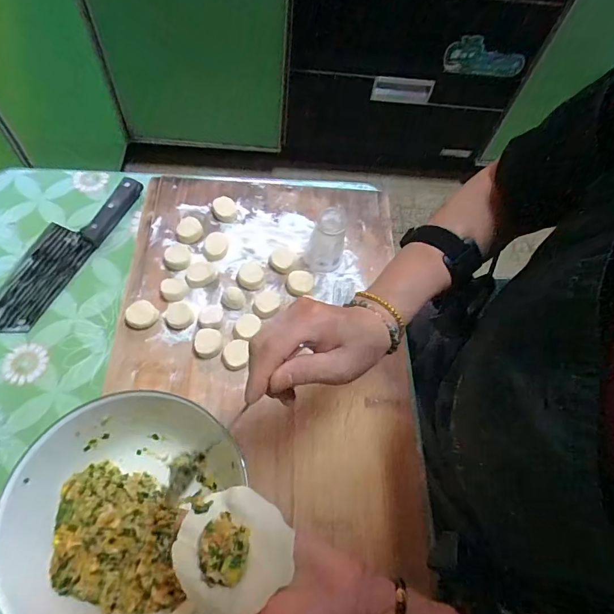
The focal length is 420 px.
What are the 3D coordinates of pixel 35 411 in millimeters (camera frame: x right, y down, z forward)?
(-308, 119, 474)

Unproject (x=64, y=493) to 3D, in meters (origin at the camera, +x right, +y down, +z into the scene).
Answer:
(-0.230, 0.176, 0.397)

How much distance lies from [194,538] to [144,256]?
0.357 meters

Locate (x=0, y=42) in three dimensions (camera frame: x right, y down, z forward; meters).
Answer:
(-0.691, -0.595, 0.932)

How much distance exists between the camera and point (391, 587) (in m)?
0.290

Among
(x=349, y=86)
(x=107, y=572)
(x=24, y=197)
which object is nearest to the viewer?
(x=107, y=572)

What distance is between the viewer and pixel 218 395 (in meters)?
0.481

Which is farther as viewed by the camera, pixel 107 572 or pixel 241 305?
pixel 241 305

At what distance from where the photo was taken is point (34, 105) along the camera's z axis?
1.073m

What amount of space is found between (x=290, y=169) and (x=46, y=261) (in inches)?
38.55

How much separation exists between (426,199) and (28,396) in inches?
46.76

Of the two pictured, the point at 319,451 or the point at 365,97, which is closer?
the point at 319,451

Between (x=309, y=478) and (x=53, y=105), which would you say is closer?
(x=309, y=478)

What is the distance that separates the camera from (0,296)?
1.734 ft

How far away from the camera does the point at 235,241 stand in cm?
57.6

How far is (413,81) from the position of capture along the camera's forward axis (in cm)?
105.8

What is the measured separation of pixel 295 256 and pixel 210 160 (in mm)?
899

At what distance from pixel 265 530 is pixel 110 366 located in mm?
270

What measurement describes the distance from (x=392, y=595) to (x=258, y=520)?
11.0 centimetres

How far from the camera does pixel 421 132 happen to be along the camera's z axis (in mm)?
1244

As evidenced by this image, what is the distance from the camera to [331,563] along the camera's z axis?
0.301m

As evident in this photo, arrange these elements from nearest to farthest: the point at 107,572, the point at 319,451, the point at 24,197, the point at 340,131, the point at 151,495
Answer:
the point at 107,572
the point at 151,495
the point at 319,451
the point at 24,197
the point at 340,131

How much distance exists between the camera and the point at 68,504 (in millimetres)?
381
